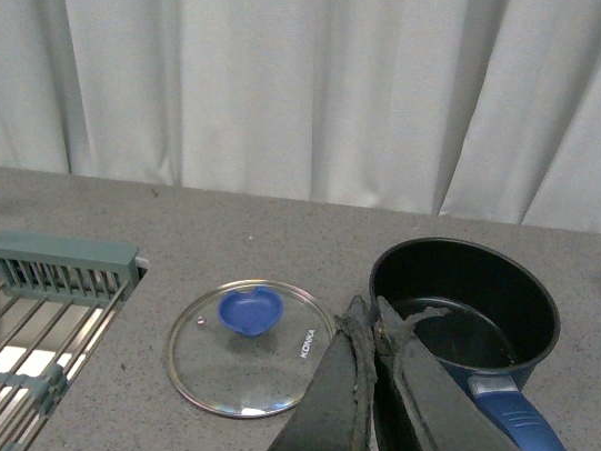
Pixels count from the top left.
1. In this picture, how far from the camera is pixel (x=341, y=173), in metres? A rough figure will do.
0.67 meters
2. How far is pixel (x=559, y=347) from me, looking through this camera, in metres? A rough figure will do.
0.46 meters
3. Give the 3D distance separating pixel (x=164, y=394) and pixel (x=559, y=347). I need it in metres. A rough figure will do.
0.41 meters
4. So is pixel (x=357, y=67) further from the camera than 1 meter, would you say?
no
5. What is the depth value of pixel (x=164, y=394), in metres? A rough figure will do.
0.41 meters
6. How distant is pixel (x=341, y=173) from pixel (x=238, y=48), in metres? A rough figure will do.
0.23 meters
